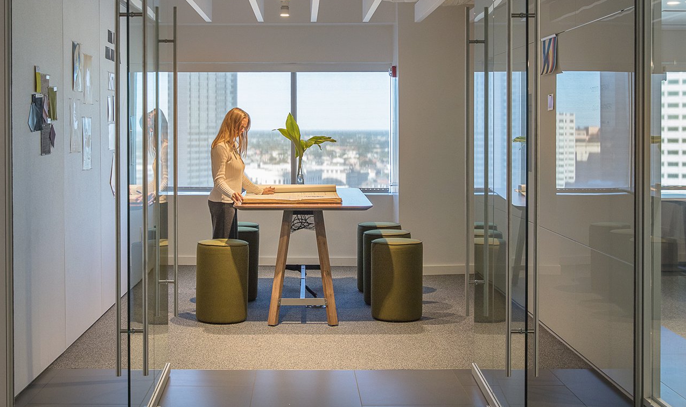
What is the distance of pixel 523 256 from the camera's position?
136 inches

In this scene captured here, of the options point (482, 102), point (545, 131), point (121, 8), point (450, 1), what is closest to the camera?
point (121, 8)

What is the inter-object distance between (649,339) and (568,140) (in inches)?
59.4

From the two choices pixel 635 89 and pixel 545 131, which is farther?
pixel 545 131

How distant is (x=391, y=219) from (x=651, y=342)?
16.5 feet

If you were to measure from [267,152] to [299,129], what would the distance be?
1.74ft

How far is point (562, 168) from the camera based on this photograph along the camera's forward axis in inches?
203

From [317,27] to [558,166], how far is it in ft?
13.9

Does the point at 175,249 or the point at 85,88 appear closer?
the point at 175,249

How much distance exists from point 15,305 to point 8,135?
0.93m

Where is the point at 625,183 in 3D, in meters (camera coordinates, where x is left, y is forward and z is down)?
(-1.52, 4.16, -0.11)

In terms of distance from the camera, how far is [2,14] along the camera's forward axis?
12.7 ft

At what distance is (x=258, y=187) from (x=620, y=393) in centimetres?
340

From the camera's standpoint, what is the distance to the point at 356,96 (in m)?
8.97

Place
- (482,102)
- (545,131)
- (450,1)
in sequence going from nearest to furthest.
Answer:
1. (482,102)
2. (545,131)
3. (450,1)

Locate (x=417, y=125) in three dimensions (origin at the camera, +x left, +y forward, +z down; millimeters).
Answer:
(-809, 8322, -863)

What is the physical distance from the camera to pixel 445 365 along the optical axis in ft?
16.3

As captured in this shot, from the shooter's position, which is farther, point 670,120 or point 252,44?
point 252,44

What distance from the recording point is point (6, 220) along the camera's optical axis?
3.95 meters

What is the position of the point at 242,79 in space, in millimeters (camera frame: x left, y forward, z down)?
(1194, 8860, -1466)

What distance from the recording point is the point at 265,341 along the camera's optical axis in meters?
5.57

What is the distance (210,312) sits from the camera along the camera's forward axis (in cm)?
606

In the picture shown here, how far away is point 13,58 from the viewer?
156 inches
